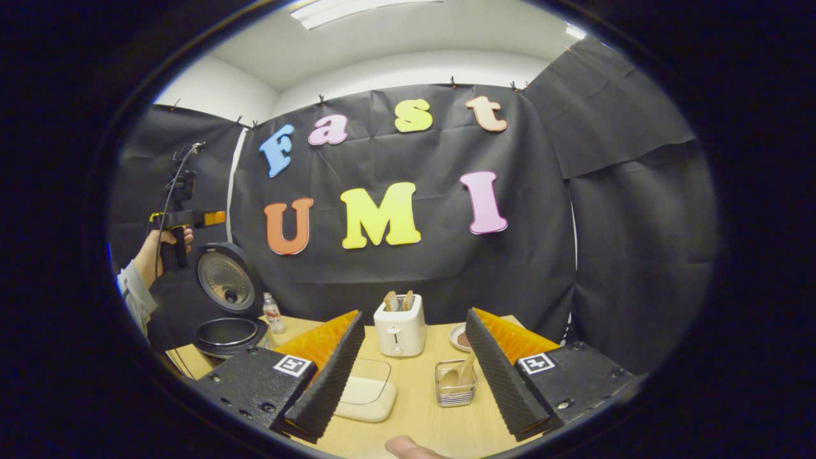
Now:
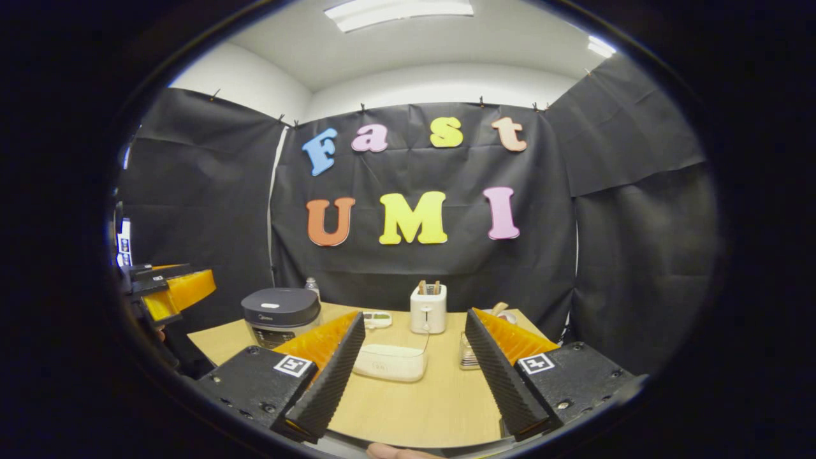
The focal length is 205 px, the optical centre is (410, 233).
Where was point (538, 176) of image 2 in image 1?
[523, 158]
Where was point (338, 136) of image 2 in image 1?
[295, 131]
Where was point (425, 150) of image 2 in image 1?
[390, 136]
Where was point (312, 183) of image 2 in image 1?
[269, 186]
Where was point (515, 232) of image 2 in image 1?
[502, 223]
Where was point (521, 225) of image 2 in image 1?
[508, 215]
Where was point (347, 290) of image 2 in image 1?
[312, 303]
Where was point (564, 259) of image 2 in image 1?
[562, 252]
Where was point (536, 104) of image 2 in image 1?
[514, 83]
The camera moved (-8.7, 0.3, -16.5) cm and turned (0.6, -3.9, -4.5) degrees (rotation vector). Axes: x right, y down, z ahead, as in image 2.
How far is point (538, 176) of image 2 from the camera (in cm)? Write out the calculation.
Match in image 1: (523, 158)
Lens distortion: too large to triangulate
Depth ≈ 97.2 cm
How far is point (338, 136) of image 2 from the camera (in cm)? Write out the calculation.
Match in image 1: (295, 131)
Lens distortion: too large to triangulate
Depth ≈ 114.6 cm
